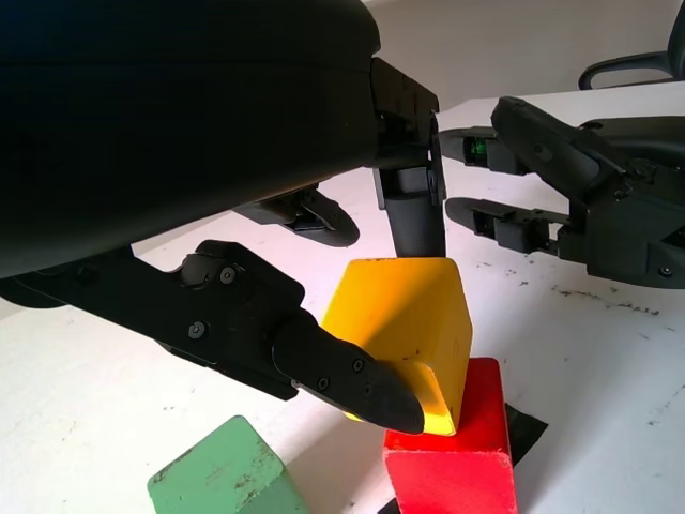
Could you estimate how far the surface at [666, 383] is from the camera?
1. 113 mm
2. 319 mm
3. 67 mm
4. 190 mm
4
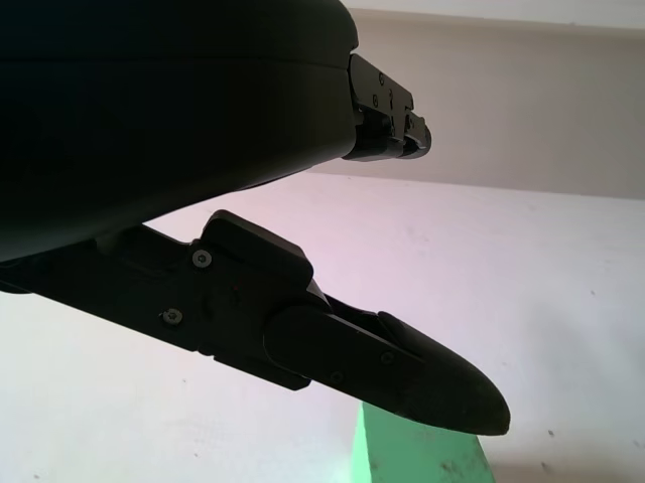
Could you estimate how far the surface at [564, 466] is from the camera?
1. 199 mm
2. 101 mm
1
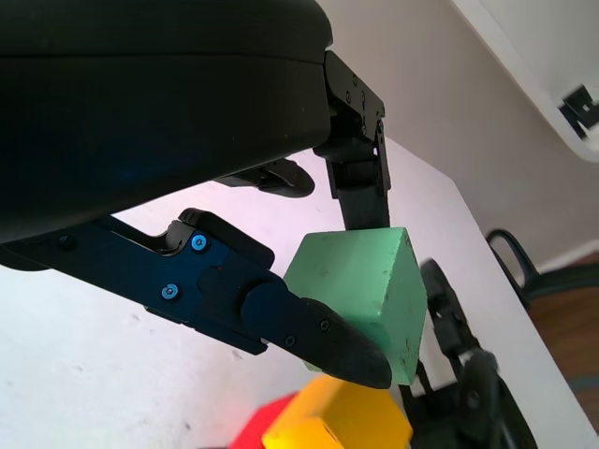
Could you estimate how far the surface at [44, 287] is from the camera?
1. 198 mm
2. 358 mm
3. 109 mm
1
